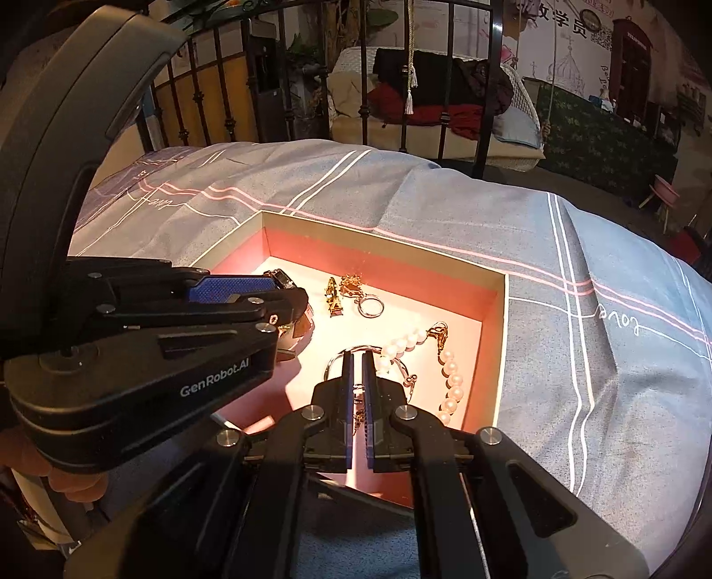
I want to know how far the surface at (173, 103) is from the camera. Answer in mm. Answer: 664
Camera distance of the surface at (290, 317)? Answer in mm. Answer: 146
Work out which of the surface at (543, 89) and the surface at (347, 156) is closer to the camera. Answer: surface at (347, 156)
Does the surface at (552, 372) fall at a range of less than 300mm from the camera? (Y/N) Answer: Y
Tell me the distance between the surface at (337, 438) and the surface at (142, 174). Answer in mm. Answer: 725
What depth does the camera see the surface at (142, 174) at? Answer in mm. Answer: 475
Estimate depth: the surface at (337, 438). Answer in mm. Answer: 71
Compute the norm of the vector from the surface at (173, 103) to the surface at (552, 372). Answer in mm. Answer: 1200
